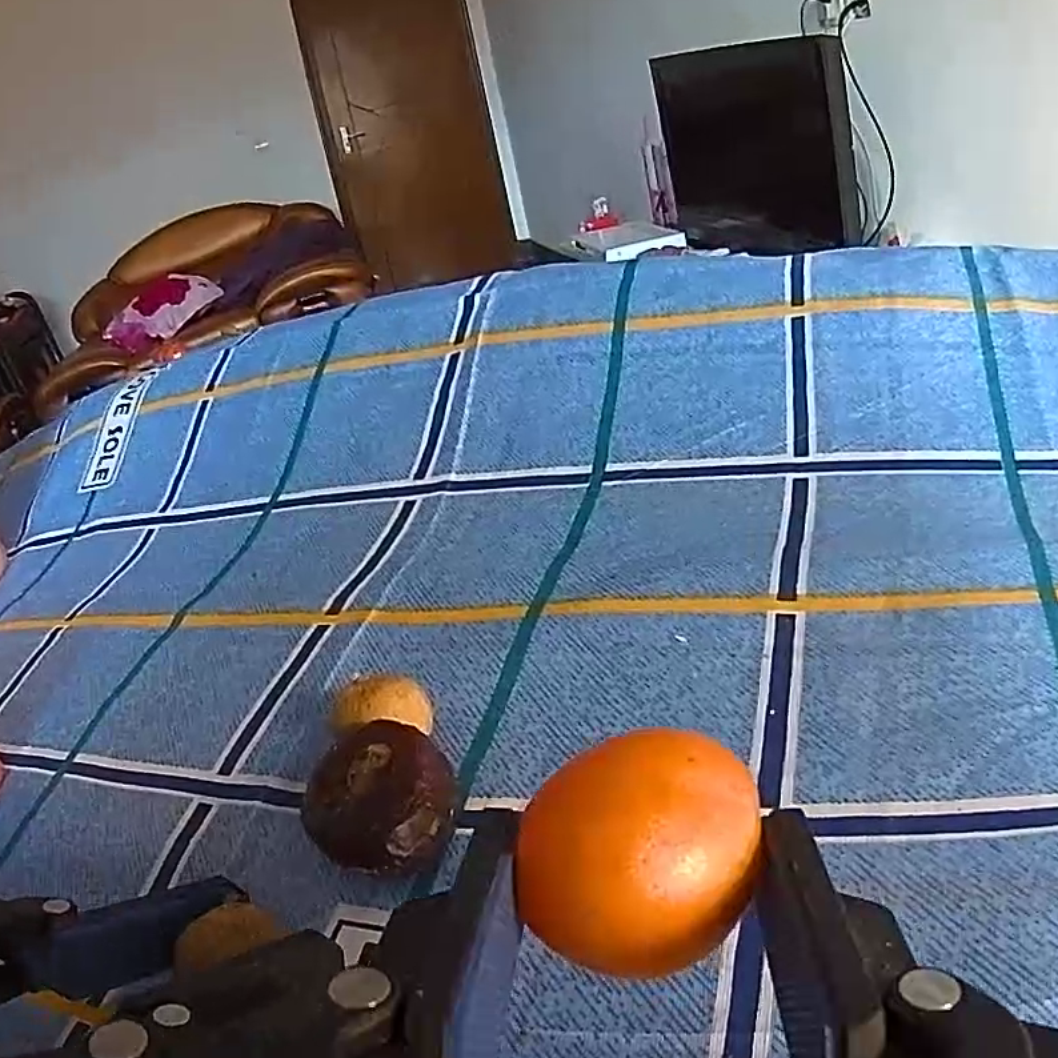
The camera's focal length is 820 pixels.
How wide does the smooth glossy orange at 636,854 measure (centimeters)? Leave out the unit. 3.2
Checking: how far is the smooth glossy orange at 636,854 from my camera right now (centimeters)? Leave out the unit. 10.2
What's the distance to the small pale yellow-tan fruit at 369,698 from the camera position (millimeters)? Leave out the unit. 203
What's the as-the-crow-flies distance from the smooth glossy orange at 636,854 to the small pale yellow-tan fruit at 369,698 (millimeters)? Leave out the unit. 123
